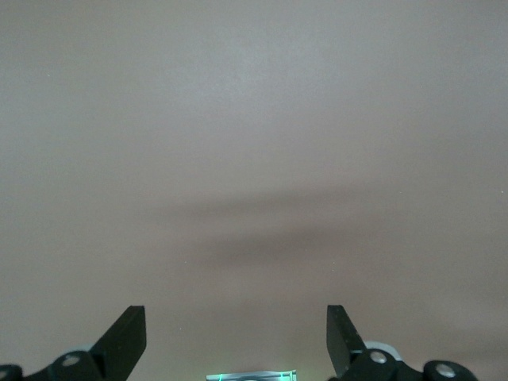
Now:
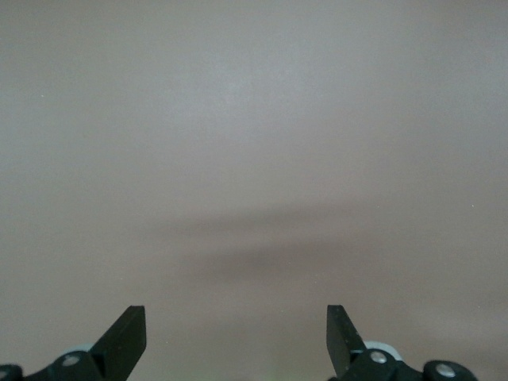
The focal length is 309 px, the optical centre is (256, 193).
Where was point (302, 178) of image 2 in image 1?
[320, 162]
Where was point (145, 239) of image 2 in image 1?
[155, 223]
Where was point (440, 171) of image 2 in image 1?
[466, 158]
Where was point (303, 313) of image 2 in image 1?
[316, 301]
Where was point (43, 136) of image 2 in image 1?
[49, 116]
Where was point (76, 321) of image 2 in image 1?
[86, 304]
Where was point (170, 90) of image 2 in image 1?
[181, 67]
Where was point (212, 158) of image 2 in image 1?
[225, 140]
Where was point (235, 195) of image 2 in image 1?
[248, 180]
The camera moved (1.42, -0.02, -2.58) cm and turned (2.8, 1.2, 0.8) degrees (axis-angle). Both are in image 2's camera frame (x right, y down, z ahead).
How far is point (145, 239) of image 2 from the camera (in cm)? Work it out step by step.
Match in image 1: (155, 223)
Lens distortion: small
Without the rotation = (155, 223) rotated by (-2.8, -1.2, -0.8) degrees = (148, 240)
Parallax in x = 148 - 145 = 3 px, too small to triangulate
Depth: about 60.6 cm
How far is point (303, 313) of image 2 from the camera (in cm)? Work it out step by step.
Match in image 1: (316, 301)
Lens distortion: small
Without the rotation = (316, 301) rotated by (-2.8, -1.2, -0.8) degrees = (312, 317)
Parallax in x = 312 - 303 = 9 px, too small to triangulate
Depth: about 64.1 cm
